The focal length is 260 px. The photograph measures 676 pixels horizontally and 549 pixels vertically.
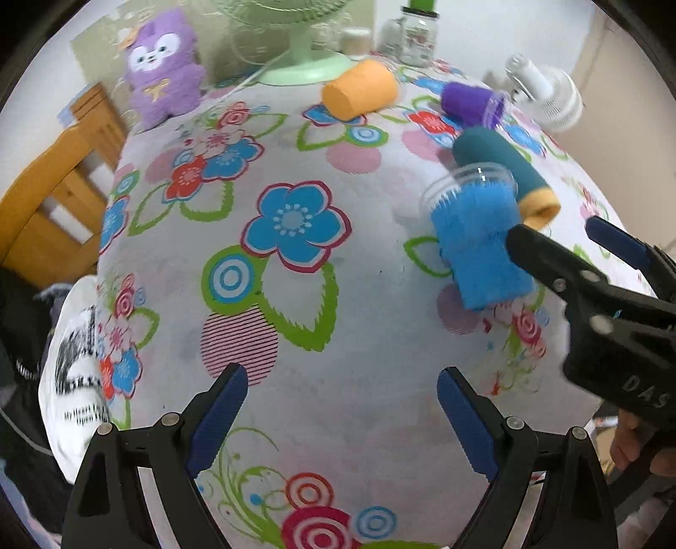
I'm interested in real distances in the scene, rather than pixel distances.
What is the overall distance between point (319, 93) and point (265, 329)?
341 millimetres

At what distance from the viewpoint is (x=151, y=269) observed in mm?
187

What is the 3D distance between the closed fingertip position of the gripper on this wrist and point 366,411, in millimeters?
46

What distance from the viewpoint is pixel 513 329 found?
0.546 feet

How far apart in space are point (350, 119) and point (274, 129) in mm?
91

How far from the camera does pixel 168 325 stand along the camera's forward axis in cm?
16.9

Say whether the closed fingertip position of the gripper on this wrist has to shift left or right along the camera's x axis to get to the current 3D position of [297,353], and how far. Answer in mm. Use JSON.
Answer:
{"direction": "left", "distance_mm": 28}

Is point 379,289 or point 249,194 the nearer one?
point 379,289

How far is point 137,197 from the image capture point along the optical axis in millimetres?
226

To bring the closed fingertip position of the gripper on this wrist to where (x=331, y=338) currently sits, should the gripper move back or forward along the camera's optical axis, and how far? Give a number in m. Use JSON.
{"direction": "forward", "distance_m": 0.037}

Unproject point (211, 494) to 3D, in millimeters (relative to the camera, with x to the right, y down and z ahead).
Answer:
(-90, 139, 123)

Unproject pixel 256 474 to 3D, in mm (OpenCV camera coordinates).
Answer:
(-54, 117, 132)

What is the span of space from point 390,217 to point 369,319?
8.8 cm

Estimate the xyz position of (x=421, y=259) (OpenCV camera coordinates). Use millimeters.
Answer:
(61, -26, 188)

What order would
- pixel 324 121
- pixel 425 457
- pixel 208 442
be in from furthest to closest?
pixel 324 121 > pixel 425 457 > pixel 208 442

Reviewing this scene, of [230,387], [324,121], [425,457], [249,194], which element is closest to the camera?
[230,387]

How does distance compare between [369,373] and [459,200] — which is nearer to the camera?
[459,200]

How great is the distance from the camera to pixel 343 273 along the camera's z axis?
184 mm

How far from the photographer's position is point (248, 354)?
0.533 feet

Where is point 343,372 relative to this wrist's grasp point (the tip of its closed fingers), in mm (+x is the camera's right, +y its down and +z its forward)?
(2, 15, 29)

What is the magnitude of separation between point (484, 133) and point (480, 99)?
9.2 centimetres

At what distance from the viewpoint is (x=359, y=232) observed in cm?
19.7

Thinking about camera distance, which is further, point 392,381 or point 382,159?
point 382,159

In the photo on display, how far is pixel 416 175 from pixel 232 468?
28.6cm

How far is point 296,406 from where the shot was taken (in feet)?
0.494

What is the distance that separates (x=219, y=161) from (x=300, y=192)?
11.5cm

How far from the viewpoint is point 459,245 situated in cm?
14.5
